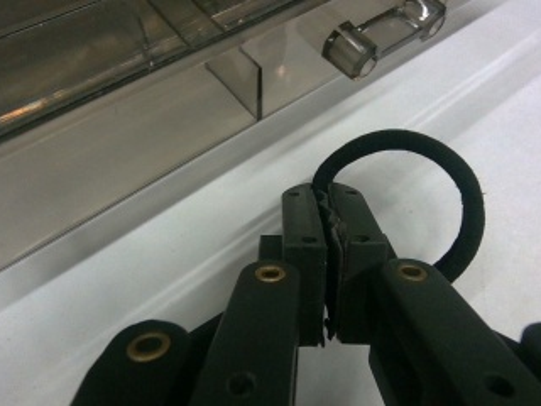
1. What is the direct line distance between the spot at (103, 213) and the spot at (536, 109)? Measure in inches. Return JSON.
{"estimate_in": 6}
2. I need to know which is nearer the camera, the spot at (435, 173) or the spot at (205, 305). Return JSON.
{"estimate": "spot at (205, 305)"}
3. From where this photo was taken, how far away is the spot at (536, 109)? Measure in inches. Return JSON.
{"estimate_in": 5}
4. Please determine how far apart the spot at (508, 148) and the spot at (90, 252) are. Measure in inches. Return JSON.
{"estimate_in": 6}
5. What is the distance between the spot at (205, 305) and the spot at (435, 173), measured point to point? Measure in inches. Return JSON.
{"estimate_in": 3}
6. Tell me the distance from the viewpoint to the spot at (190, 239). Measure in inches. Return JSON.
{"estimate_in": 5}
7. From the camera, how far is the spot at (103, 213)? Measure in inches. Return JSON.
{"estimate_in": 5}
8. distance from camera to the spot at (508, 148)? Measure in inches. Return JSON.
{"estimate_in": 5}
